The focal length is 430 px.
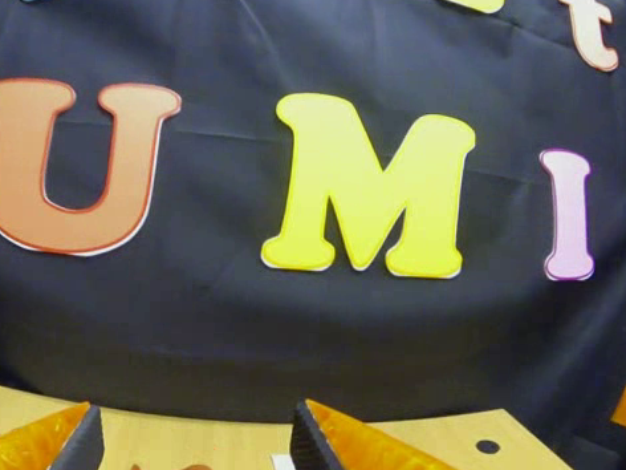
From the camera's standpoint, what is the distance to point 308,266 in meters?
0.668

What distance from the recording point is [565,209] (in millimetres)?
810

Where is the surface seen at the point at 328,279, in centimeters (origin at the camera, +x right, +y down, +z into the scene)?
(2.6, 8.0, 67.9)

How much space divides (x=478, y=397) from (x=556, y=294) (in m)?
0.296

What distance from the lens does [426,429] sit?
2.563 ft

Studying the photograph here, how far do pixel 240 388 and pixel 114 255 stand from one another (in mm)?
329

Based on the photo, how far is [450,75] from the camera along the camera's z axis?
0.746 metres

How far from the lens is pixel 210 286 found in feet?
2.072

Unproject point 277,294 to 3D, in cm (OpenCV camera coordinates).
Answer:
(-5.3, 10.5, 65.7)

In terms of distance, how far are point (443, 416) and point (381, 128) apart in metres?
0.667

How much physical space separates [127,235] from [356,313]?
391 mm

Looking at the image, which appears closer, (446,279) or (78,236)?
(78,236)

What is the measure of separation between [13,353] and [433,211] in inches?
30.79

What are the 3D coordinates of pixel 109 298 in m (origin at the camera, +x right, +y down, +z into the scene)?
(-0.309, 0.113, 0.591)

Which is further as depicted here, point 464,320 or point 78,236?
point 464,320

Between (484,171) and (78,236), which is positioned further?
(484,171)

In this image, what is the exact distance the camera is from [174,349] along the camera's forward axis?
2.048 feet

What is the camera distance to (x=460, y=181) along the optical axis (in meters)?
0.739

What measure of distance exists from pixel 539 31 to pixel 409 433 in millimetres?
1055

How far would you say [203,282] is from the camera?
62.9cm

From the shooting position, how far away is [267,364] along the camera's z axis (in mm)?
669
